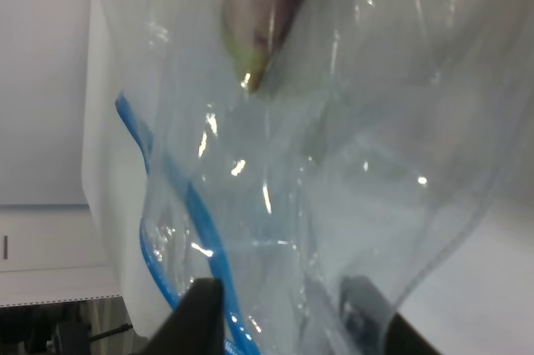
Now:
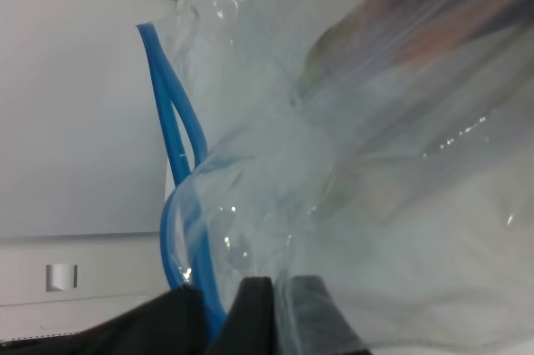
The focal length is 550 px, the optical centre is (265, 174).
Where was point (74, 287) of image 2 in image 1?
[4, 259]
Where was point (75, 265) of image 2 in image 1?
[5, 235]
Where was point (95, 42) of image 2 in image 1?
out of view
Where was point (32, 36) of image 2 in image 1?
out of view
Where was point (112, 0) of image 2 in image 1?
out of view
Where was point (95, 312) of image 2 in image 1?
[28, 285]
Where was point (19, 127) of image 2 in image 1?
out of view
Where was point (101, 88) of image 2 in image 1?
[7, 47]
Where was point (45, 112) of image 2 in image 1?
out of view
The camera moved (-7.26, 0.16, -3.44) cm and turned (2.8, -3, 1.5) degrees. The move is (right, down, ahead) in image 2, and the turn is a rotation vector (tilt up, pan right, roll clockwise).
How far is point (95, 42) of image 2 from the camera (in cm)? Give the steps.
In image 1: out of view, so can't triangulate
Depth by eye ≈ 77.8 cm
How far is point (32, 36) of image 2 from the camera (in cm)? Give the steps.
In image 1: out of view, so can't triangulate
Depth by eye ≈ 75.1 cm
